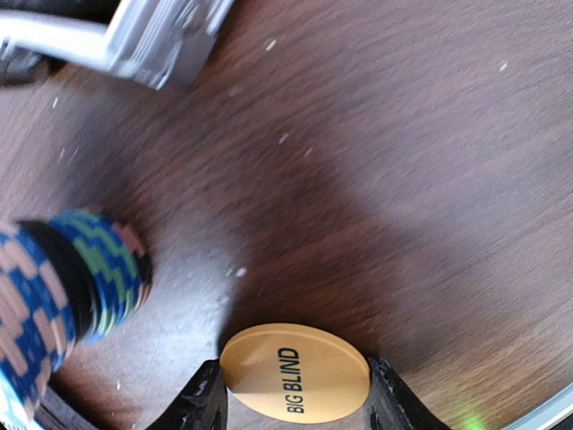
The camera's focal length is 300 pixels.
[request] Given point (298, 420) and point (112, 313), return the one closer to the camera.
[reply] Point (112, 313)
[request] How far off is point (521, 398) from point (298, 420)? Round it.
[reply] 0.11 metres
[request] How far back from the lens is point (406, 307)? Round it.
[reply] 0.09 metres
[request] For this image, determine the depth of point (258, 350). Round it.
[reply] 0.08 metres
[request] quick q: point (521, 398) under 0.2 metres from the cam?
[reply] Yes
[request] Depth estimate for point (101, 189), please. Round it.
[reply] 0.08 metres
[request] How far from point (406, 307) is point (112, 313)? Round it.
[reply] 0.09 metres
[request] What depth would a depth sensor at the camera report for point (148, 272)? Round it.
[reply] 0.09 metres
